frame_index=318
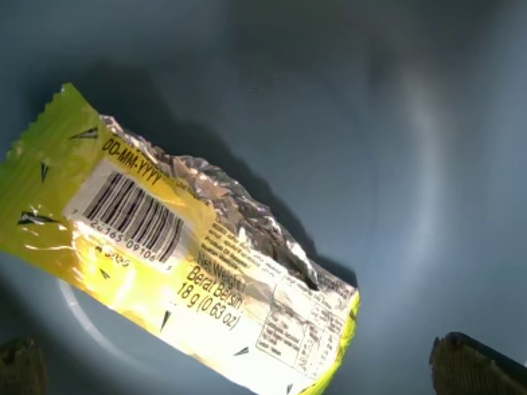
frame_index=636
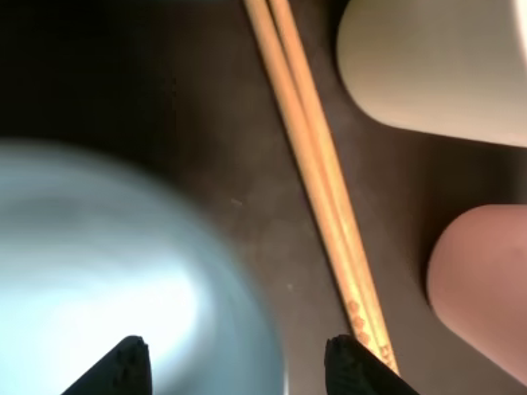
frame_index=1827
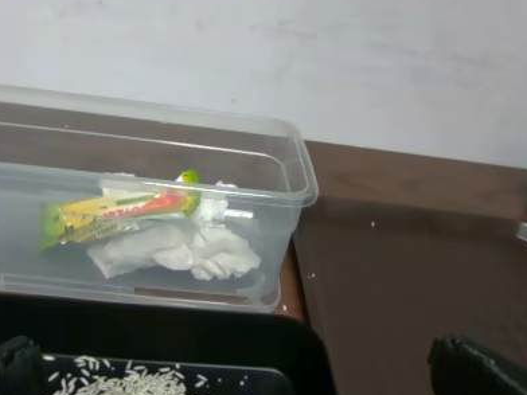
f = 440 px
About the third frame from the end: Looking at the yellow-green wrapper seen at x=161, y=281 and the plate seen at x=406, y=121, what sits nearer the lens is the yellow-green wrapper.
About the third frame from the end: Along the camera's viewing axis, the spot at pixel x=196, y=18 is 12.4 centimetres out.
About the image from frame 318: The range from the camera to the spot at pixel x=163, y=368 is 15.1 centimetres.
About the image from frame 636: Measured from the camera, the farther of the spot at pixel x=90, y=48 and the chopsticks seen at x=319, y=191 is the chopsticks seen at x=319, y=191.
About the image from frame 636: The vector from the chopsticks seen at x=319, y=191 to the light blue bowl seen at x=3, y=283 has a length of 10.6 centimetres.
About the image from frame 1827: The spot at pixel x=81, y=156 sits 39.5 centimetres from the camera.
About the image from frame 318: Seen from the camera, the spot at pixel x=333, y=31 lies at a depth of 14.0 centimetres.
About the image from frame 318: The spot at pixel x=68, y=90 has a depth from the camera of 10.7 centimetres.
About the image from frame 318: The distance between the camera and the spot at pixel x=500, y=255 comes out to 15.7 centimetres.
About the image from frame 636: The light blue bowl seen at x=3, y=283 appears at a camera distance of 12.5 centimetres.
